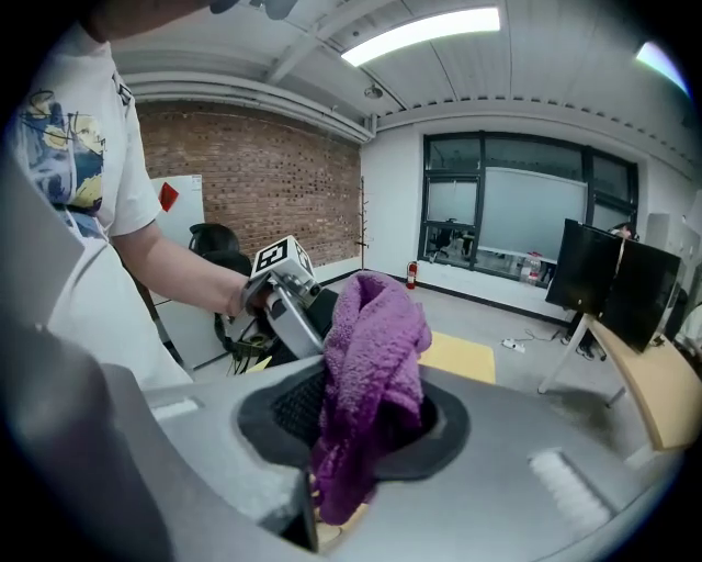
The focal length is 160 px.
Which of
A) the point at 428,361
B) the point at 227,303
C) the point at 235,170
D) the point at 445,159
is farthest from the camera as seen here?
the point at 445,159

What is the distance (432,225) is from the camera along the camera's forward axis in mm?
2438

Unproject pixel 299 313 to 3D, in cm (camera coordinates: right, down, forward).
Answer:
(-5.9, 3.6, 16.5)

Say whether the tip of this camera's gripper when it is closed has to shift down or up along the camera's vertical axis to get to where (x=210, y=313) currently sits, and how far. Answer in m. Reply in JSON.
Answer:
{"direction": "down", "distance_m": 0.210}

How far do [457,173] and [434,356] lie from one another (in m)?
2.616

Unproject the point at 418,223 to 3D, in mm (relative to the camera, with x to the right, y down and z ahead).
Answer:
(967, -866, 2452)

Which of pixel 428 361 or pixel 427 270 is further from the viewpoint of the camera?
pixel 427 270

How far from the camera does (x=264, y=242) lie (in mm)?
1770

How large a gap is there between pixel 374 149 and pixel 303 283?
10.022 feet

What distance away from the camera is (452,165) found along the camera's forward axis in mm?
2004

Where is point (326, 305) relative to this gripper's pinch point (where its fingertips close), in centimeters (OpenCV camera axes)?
(-2.6, -2.3, 7.3)

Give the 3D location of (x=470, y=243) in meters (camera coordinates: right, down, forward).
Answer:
(1.677, -0.525, 2.165)

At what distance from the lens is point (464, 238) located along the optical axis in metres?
2.206

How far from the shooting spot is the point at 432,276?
8.058 ft

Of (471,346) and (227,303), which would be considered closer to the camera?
(227,303)

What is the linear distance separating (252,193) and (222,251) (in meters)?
1.318

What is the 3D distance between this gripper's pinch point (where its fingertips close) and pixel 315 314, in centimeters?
8.5

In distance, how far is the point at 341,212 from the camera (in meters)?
2.558

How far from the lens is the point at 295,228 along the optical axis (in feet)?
6.669

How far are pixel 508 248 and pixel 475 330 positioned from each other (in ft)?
4.371

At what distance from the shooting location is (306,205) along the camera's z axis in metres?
2.059

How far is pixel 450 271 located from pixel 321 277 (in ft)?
6.446

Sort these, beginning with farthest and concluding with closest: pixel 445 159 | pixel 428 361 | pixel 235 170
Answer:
pixel 445 159, pixel 235 170, pixel 428 361

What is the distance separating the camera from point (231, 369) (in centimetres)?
103.8

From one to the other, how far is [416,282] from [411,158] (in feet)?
6.363

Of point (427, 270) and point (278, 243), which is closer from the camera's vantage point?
point (278, 243)

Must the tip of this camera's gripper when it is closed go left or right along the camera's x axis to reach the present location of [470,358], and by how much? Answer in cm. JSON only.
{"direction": "right", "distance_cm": 35.0}
